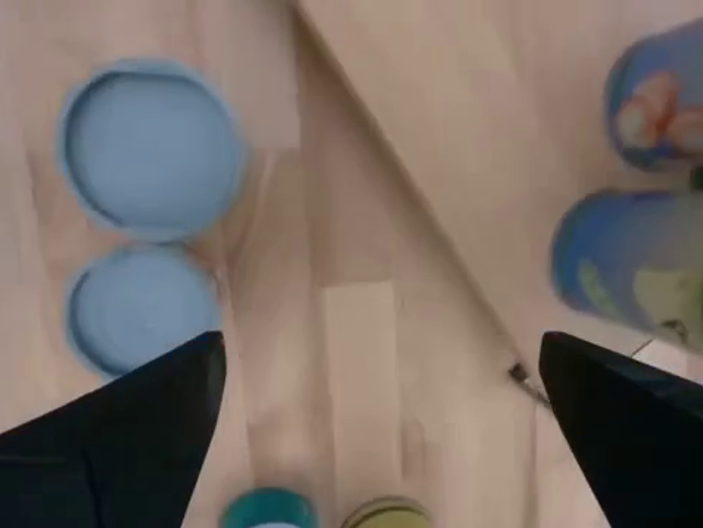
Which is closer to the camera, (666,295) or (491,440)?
(666,295)

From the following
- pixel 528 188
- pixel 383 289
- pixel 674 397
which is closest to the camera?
pixel 674 397

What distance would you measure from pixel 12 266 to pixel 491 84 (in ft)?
0.811

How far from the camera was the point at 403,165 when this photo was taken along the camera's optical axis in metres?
0.220

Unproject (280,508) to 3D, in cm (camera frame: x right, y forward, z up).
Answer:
(-3.9, 26.4, -13.6)

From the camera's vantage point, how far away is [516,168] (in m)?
0.230

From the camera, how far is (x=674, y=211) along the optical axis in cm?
18.8

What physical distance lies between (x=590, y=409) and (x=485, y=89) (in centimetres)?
17.0

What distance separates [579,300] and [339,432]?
15.1cm

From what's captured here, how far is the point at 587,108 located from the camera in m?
0.234

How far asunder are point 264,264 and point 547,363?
0.573 ft

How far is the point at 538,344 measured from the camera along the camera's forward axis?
9.68 inches

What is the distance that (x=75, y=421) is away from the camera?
63mm

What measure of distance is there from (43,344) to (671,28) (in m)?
0.350

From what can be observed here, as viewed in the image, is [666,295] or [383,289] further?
[383,289]

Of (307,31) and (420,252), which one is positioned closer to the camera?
(307,31)

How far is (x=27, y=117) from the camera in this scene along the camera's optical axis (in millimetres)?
225

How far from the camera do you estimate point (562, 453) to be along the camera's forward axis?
31.6cm

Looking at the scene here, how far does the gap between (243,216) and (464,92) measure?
0.125 metres

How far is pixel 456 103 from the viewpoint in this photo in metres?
0.219

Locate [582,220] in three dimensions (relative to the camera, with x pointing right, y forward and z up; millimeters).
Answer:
(112, 232, 21)

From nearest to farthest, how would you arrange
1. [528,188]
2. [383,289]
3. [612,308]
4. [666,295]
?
[666,295], [612,308], [528,188], [383,289]

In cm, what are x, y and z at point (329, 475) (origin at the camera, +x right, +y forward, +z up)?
(-1.3, 28.4, -12.6)
